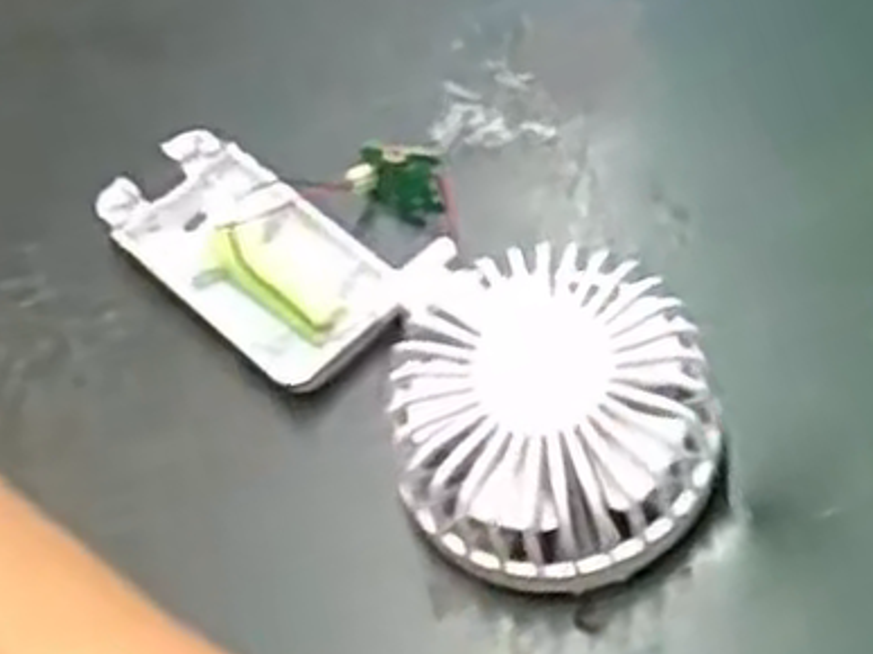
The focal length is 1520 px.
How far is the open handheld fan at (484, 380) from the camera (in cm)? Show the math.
Edge pixels: (193, 128), (650, 569)
Physical span ~ 17.7 cm
Apparent span = sqrt((650 - 193)**2 + (569 - 128)**2) = 635 px
Depth = focal length * physical span / apparent span = 1520 * 17.7 / 635 = 42.4 cm
